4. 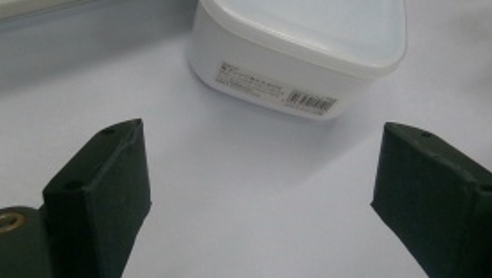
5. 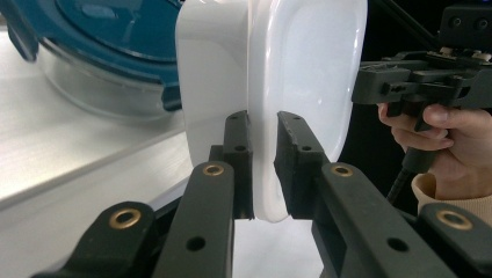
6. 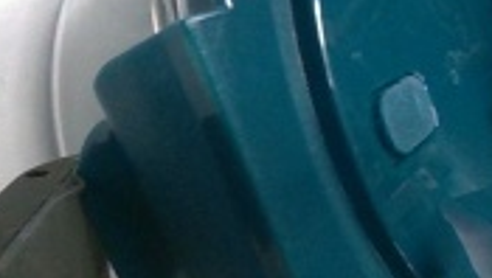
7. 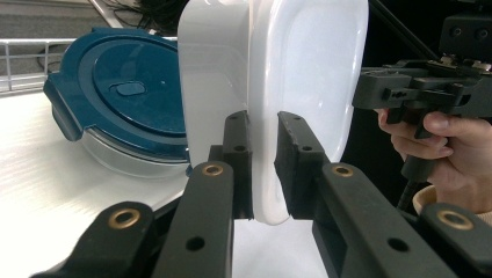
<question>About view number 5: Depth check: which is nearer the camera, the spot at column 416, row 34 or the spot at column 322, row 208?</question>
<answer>That would be the spot at column 322, row 208.</answer>
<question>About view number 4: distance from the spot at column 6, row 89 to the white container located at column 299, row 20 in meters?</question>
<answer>I get 0.152 m.</answer>
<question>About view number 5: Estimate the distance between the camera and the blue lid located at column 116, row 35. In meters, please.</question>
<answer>Depth: 0.178 m.</answer>
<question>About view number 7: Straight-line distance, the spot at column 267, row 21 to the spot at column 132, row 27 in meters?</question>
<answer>~1.888 m</answer>
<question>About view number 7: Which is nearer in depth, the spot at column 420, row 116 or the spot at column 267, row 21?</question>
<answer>The spot at column 267, row 21, I think.</answer>
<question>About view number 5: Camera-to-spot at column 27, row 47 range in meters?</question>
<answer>I'd estimate 0.150 m.</answer>
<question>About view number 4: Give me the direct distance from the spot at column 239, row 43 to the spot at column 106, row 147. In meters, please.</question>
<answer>About 0.114 m.</answer>
